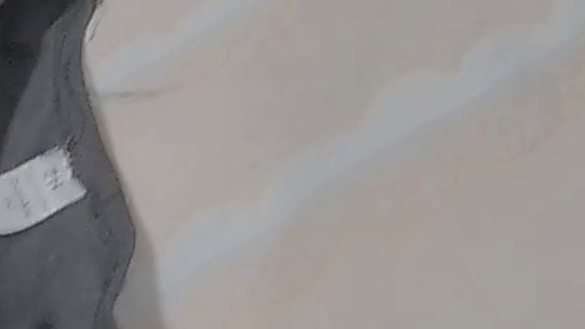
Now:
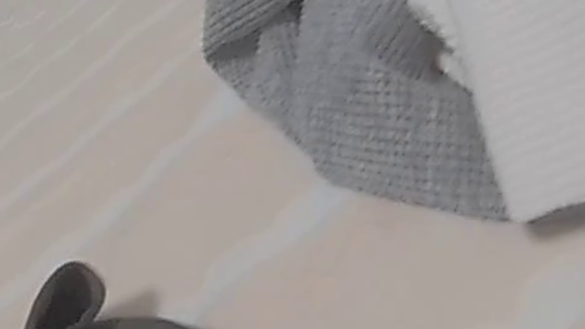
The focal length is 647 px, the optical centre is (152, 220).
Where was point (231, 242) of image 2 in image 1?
out of view
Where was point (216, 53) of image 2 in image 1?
out of view
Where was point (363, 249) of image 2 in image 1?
out of view
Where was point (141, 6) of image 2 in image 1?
out of view
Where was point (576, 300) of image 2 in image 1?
out of view
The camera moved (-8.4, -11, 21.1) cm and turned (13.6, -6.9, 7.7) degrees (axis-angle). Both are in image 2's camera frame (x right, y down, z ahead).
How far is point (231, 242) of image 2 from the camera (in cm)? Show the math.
In image 1: out of view, so can't triangulate
Estimated depth ~ 19.2 cm
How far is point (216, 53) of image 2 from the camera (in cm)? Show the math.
In image 1: out of view, so can't triangulate
Estimated depth ~ 23.0 cm
